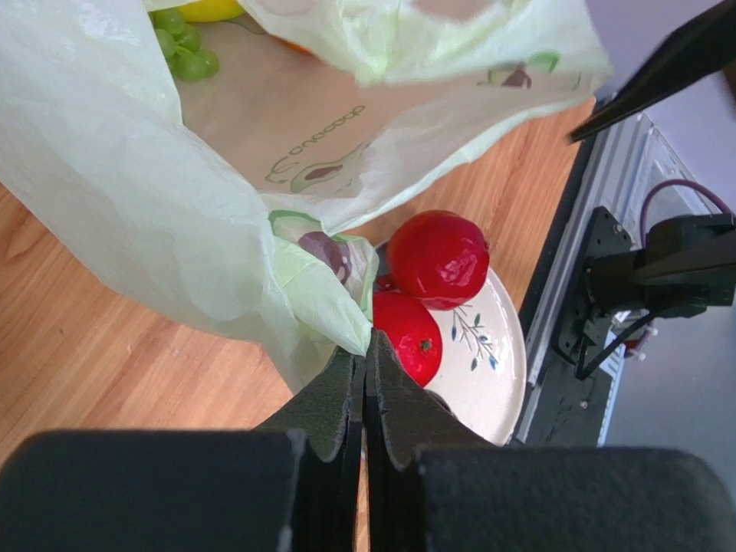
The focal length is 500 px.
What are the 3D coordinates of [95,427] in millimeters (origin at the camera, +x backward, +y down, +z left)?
(-285, 88, 158)

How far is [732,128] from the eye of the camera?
67.0 cm

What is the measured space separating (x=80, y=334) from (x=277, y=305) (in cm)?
21.8

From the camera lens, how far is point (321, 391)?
0.097 m

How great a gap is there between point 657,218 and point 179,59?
616mm

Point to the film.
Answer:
(101, 149)

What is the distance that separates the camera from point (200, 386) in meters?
0.319

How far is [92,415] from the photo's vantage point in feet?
0.933

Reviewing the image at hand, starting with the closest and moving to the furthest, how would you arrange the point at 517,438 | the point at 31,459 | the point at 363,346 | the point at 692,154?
the point at 31,459, the point at 363,346, the point at 517,438, the point at 692,154

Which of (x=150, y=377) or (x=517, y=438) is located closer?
(x=150, y=377)

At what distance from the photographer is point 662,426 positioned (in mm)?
585

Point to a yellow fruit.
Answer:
(210, 9)

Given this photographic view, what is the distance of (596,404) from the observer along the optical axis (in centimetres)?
52.2

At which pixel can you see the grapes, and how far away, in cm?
(182, 46), 33.5 cm

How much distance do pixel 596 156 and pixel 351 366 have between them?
0.611 meters

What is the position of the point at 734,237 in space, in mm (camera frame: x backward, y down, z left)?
(-266, -21, -198)

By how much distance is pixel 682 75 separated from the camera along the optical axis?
0.227m

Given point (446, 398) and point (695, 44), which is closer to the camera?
point (695, 44)

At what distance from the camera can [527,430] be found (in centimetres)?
46.8

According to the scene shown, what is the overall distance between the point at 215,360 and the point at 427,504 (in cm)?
31.4
